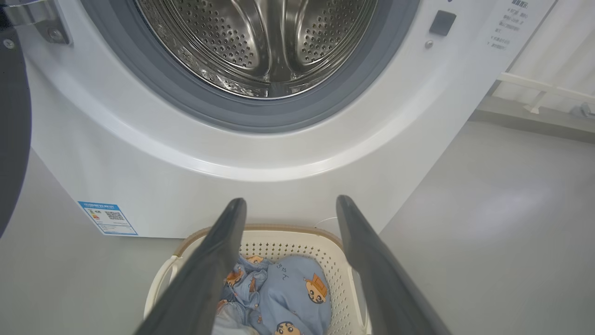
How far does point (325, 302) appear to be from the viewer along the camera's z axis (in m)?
0.384

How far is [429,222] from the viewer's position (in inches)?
24.49

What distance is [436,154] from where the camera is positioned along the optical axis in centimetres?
33.7

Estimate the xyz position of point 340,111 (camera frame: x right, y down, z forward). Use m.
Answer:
(0.056, -0.067, 0.299)

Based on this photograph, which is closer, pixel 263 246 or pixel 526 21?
pixel 526 21

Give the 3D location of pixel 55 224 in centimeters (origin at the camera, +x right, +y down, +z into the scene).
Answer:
(-49.7, 12.3, 45.0)

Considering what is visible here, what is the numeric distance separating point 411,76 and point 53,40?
376 millimetres

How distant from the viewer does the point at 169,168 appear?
321 millimetres

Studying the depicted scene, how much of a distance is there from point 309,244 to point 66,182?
393 mm

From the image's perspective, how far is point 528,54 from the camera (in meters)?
1.076

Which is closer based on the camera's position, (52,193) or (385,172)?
(385,172)

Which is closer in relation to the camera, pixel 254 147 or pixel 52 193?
pixel 254 147

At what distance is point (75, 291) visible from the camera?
1.237 ft

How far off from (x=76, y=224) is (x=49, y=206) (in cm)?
8.8

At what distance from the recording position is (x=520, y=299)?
49.7 centimetres

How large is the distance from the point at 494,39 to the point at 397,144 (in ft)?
0.499

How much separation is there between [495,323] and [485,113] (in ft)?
3.498

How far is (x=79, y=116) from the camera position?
25.5 cm

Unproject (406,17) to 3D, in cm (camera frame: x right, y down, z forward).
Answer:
(10.7, -14.4, 22.3)

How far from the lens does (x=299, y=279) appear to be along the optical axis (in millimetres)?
386

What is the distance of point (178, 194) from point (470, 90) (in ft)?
1.391

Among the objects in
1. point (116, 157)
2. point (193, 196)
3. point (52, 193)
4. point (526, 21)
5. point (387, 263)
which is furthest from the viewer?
point (52, 193)

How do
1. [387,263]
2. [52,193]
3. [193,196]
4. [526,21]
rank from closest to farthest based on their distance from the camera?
[387,263] → [526,21] → [193,196] → [52,193]
